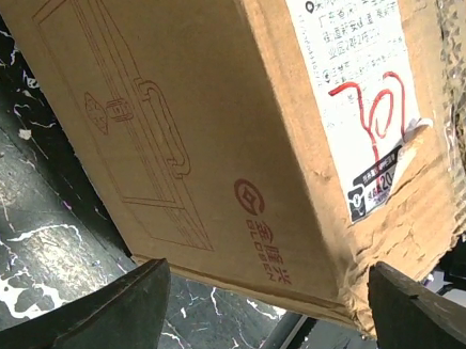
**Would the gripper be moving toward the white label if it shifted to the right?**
yes

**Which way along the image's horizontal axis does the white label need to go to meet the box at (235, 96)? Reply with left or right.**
left

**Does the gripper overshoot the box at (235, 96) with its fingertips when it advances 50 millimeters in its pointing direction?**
yes

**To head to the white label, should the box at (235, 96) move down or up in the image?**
up

